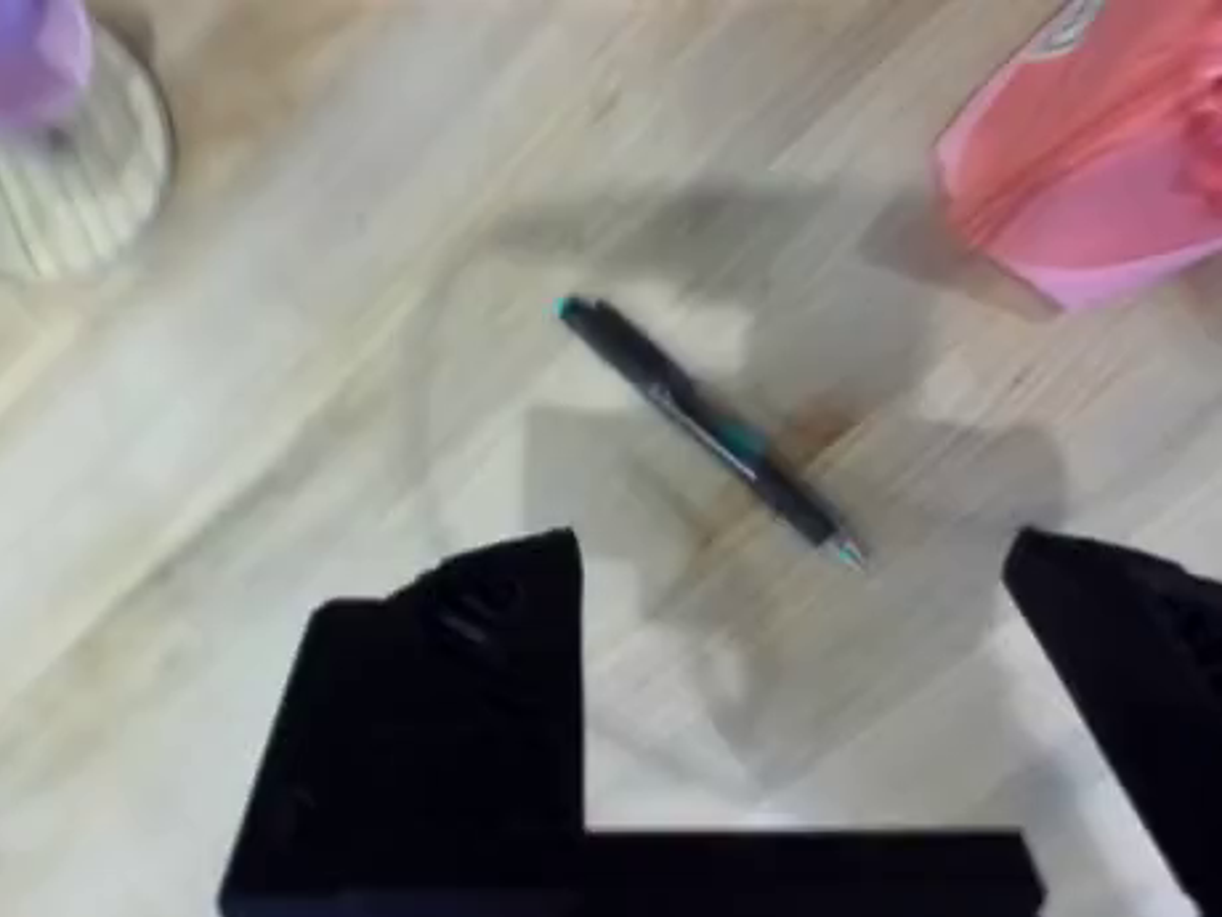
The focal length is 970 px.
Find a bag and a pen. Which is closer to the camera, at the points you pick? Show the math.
Bag: pixel (1178, 123), depth ≈ 24.3 cm
Pen: pixel (622, 346), depth ≈ 35.1 cm
Comparison: 24.3 < 35.1
Closer to the camera: bag
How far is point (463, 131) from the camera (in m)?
0.36
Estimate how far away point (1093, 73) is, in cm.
26.4
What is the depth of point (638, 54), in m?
0.35
